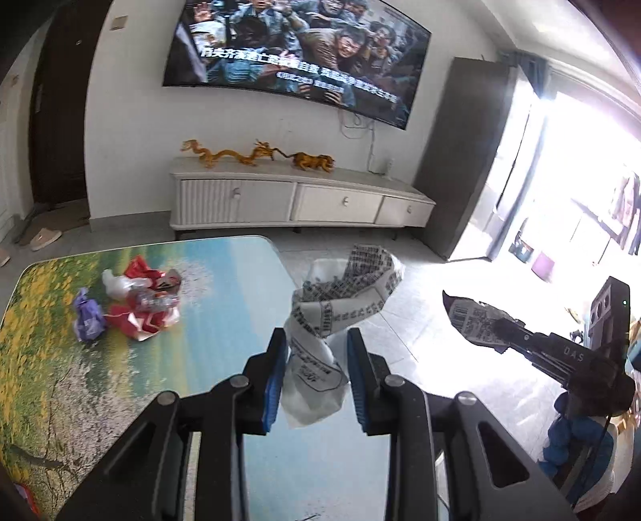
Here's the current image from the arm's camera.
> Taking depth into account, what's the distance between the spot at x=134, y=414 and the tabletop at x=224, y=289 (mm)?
231
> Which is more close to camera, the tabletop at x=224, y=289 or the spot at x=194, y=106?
tabletop at x=224, y=289
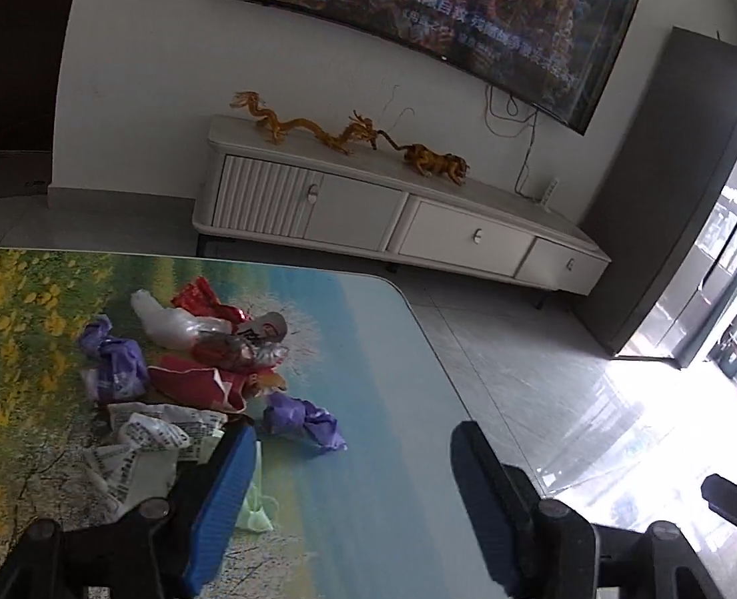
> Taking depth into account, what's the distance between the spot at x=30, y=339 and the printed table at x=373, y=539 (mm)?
334
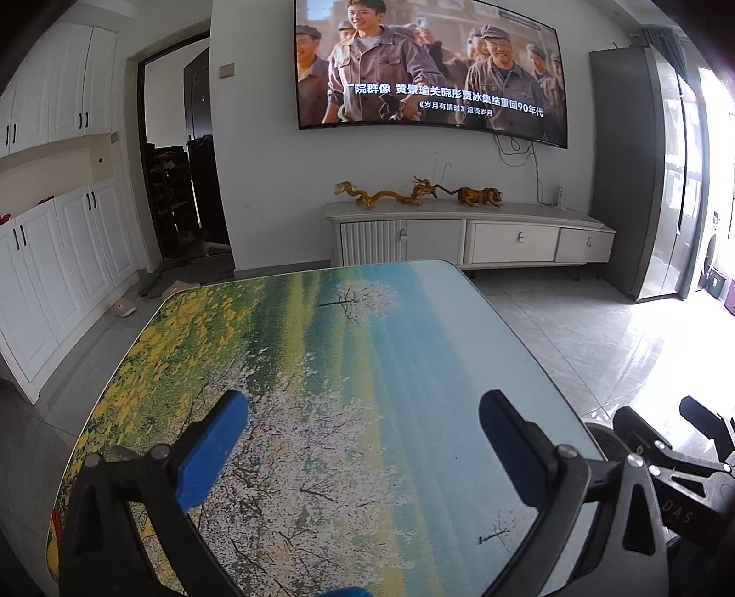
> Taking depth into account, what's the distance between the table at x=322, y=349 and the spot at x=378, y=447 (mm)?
150
